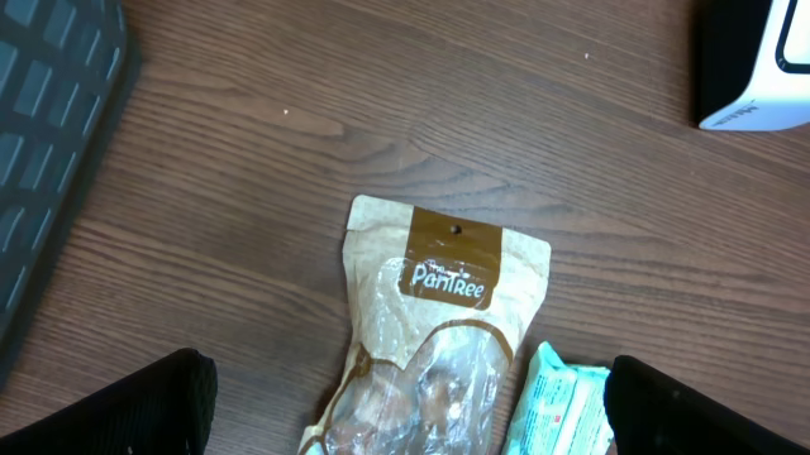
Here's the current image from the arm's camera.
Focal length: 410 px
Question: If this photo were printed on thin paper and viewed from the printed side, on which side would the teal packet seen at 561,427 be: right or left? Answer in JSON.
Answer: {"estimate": "right"}

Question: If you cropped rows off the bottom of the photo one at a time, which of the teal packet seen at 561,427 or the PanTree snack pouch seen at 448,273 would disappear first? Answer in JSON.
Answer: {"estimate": "the teal packet"}

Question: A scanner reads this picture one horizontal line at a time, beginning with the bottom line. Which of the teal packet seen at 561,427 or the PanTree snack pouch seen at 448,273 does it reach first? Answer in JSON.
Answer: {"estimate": "the teal packet"}

